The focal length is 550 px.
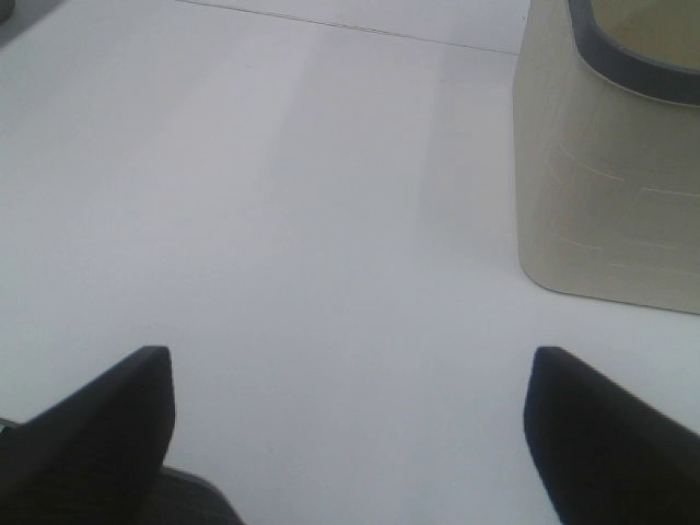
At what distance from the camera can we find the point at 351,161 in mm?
537

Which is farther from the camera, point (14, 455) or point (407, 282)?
point (407, 282)

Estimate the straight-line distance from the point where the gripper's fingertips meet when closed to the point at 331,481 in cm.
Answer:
24.6

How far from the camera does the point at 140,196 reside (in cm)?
49.0

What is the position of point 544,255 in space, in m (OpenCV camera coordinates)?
(0.150, 0.009, 0.424)

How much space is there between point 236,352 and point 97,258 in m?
0.146

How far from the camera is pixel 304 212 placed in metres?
0.488

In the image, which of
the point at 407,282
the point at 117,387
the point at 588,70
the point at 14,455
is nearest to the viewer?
the point at 14,455

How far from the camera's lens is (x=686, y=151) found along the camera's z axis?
32.2 cm

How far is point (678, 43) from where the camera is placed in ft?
1.638

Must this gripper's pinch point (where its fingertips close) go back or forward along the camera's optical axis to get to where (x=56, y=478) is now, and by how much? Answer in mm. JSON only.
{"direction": "back", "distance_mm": 46}

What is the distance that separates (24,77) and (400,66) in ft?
1.375

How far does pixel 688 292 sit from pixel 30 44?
71.9 cm

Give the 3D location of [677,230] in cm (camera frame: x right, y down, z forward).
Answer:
(21.9, -0.9, 37.0)

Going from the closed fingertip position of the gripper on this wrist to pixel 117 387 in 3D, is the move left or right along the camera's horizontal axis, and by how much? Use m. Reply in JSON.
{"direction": "left", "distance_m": 0.040}

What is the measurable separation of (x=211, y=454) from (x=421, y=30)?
0.573 m

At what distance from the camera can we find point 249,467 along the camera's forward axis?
13.44 inches

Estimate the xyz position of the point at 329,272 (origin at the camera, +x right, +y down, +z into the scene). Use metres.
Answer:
(-0.017, 0.024, 0.445)

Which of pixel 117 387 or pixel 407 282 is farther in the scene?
pixel 407 282

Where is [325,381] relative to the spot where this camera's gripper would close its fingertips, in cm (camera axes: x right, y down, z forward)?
(-1.7, 6.4, 26.1)

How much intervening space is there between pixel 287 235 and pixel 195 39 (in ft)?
1.118

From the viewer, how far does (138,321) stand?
0.406 meters

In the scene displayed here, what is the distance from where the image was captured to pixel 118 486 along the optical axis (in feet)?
0.310

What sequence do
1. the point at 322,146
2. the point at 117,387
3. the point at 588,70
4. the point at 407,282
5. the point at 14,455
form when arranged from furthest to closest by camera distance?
the point at 322,146 > the point at 407,282 > the point at 588,70 > the point at 117,387 > the point at 14,455

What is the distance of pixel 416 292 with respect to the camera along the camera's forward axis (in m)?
0.436

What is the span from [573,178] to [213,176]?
1.027ft
